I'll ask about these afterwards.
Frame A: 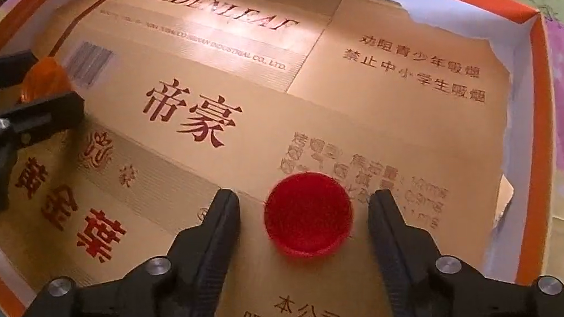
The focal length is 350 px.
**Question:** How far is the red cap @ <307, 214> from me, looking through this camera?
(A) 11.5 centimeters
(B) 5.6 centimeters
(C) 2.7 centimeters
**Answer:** A

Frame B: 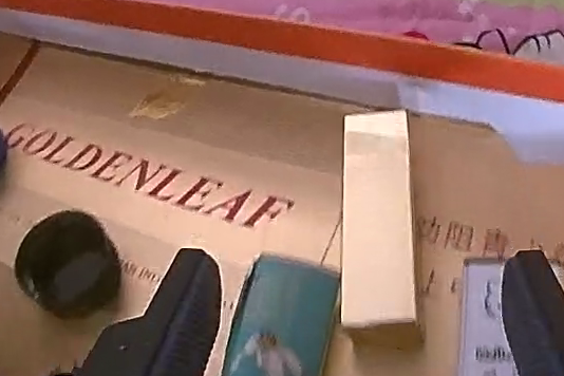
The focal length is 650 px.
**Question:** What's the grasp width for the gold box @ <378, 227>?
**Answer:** 1.8 centimeters

